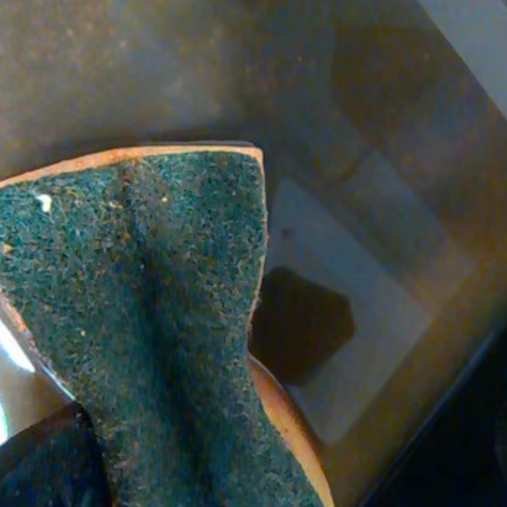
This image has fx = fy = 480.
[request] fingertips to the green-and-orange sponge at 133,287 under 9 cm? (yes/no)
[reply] yes
